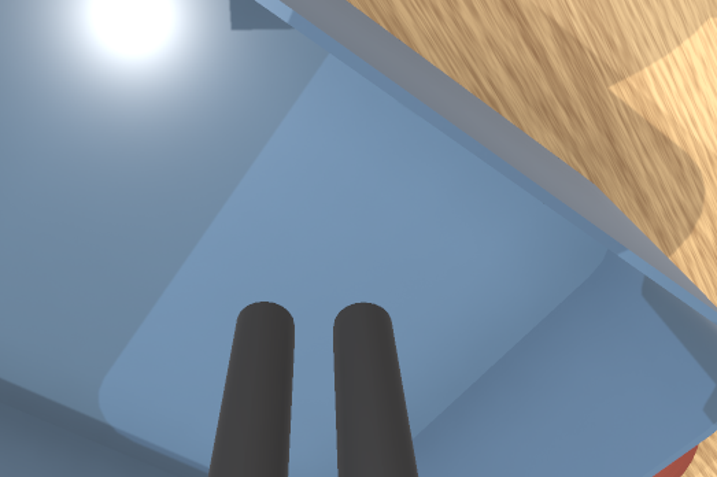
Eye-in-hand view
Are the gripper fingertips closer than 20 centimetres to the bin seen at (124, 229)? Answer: yes
